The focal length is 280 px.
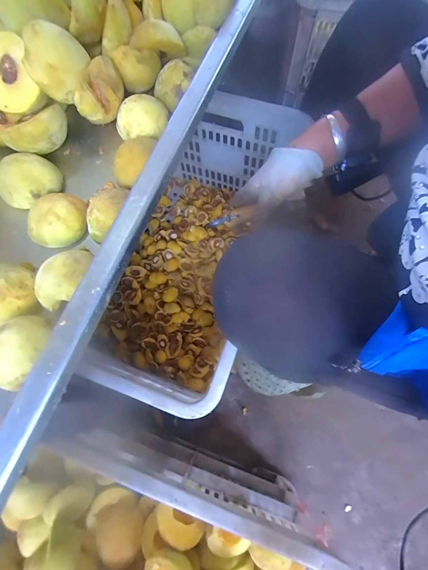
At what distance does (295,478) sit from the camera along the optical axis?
0.53m

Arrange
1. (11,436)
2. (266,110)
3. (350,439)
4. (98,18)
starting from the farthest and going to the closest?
(350,439) > (266,110) > (98,18) > (11,436)

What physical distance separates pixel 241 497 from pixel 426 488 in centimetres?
39.7

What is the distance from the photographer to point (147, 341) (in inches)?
22.69

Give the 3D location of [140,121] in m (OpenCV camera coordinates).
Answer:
(-0.081, -0.181, 0.310)

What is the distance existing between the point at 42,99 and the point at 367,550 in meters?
0.83

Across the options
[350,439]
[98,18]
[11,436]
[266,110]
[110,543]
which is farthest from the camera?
[350,439]

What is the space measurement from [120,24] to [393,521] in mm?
855

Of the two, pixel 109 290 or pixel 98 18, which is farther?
pixel 98 18

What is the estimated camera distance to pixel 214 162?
0.66 m

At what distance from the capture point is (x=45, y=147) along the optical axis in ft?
1.00

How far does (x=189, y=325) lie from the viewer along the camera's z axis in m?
0.61

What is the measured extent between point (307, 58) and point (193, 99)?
59.8cm

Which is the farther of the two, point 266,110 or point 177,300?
point 177,300

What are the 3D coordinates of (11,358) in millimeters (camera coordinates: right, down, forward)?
(-150, 55, 209)

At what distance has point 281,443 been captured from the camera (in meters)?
0.56

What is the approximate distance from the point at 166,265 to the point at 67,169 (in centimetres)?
33.8

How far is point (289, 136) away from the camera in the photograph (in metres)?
0.53

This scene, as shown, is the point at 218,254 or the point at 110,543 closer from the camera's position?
the point at 110,543

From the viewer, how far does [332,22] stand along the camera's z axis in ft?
2.02

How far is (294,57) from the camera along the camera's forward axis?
0.68 m

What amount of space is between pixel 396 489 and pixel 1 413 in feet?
2.16

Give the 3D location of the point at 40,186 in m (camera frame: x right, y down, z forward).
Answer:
(-0.178, -0.101, 0.289)
